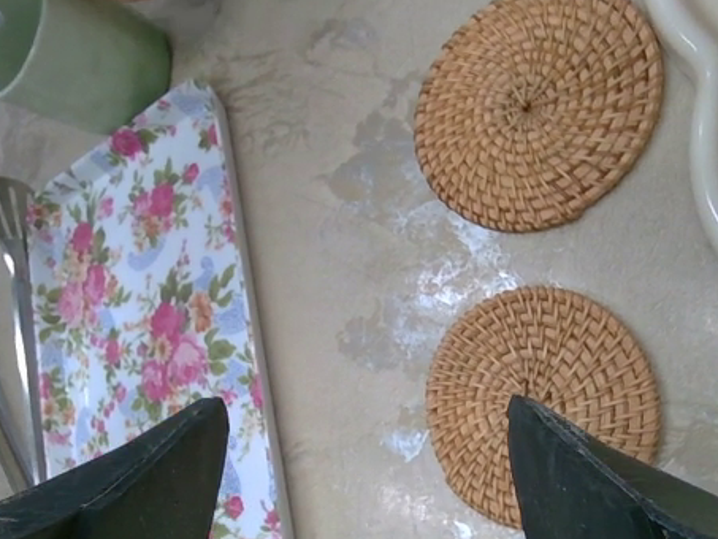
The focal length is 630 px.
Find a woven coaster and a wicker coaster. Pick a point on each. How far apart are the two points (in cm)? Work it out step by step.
Woven coaster: pixel (541, 343), depth ≈ 25.3 cm
Wicker coaster: pixel (538, 107), depth ≈ 26.0 cm
Offset in the image plane ≈ 9.9 cm
Depth offset = 26.0 - 25.3 = 0.7 cm
Distance = √(offset in the image plane² + depth offset²) = √(9.9² + 0.7²) = 9.9 cm
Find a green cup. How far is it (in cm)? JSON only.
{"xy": [62, 51], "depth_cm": 34.8}
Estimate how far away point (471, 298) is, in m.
0.28
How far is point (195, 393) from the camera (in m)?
0.37
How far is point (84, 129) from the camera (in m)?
0.41
